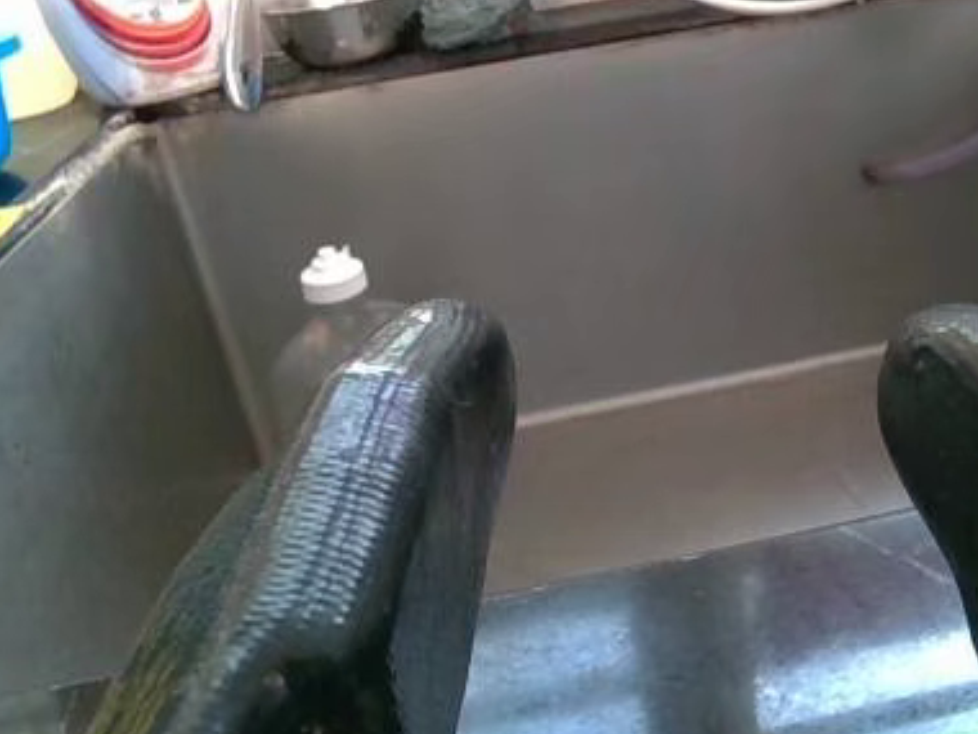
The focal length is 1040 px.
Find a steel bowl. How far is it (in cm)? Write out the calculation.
Location: (341, 21)
Endpoints: (274, 33), (417, 12)
Apparent size = √((417 − 274)² + (33 − 12)²) = 145 px
True size ≈ 7.1 cm
Distance = focal length × true size ÷ apparent size = 1040 × 7.1 ÷ 145 = 50.9 cm
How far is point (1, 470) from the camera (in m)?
0.323
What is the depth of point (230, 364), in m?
0.554
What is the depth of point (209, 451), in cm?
50.5
